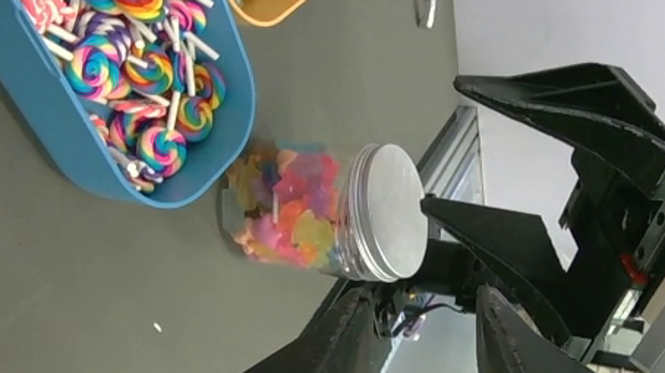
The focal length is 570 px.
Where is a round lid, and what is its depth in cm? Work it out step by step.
Position in the image: (393, 225)
Opposite edges: (383, 145), (400, 278)
Size in the image = sqrt((400 - 383)^2 + (278 - 145)^2) = 134 px
True size: about 8.2 cm
Distance = focal length * true size / size in the image = 570 * 8.2 / 134 = 34.9 cm
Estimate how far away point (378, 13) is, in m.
0.531
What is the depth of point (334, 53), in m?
0.466
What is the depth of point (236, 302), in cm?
38.9
